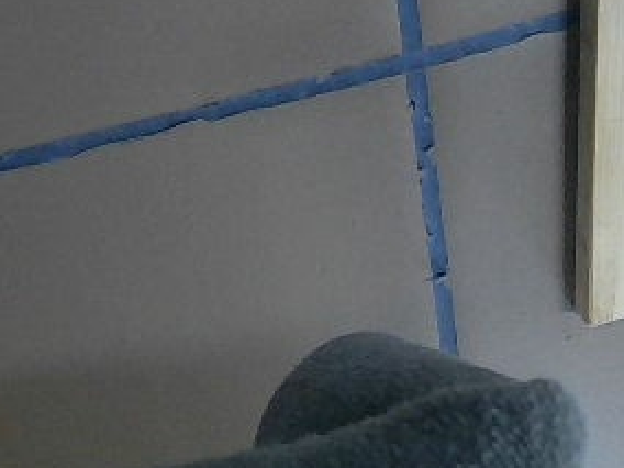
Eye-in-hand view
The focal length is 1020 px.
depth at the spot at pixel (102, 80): 17.5 in.
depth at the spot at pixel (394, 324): 21.7 in.
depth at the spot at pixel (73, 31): 17.0 in.
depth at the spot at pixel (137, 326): 20.1 in.
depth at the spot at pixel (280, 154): 19.0 in.
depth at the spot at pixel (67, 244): 18.8 in.
